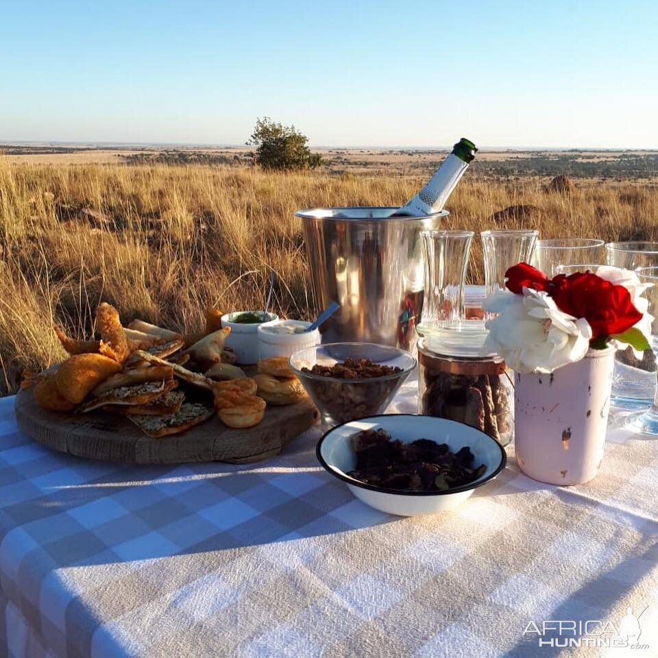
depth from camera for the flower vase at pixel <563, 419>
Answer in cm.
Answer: around 90.8 centimeters
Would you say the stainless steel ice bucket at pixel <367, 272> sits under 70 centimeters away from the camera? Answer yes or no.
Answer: no
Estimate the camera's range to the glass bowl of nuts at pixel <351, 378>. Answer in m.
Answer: around 0.988 meters
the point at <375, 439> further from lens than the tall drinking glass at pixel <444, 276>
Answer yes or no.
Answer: no
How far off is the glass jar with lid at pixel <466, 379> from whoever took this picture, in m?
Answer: around 0.973 meters
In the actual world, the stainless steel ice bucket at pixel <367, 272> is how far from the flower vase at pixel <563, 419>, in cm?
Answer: around 35.9 centimeters
